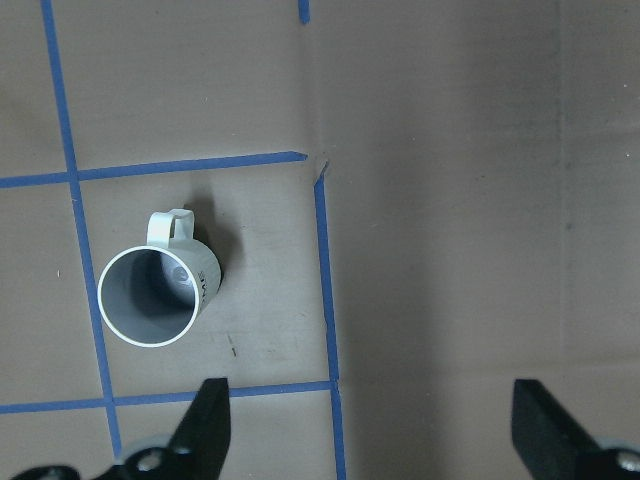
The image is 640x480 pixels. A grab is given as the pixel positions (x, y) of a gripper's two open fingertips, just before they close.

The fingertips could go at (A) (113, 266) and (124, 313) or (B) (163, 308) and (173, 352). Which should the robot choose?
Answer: B

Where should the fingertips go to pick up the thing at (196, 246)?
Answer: [[172, 270], [219, 257]]

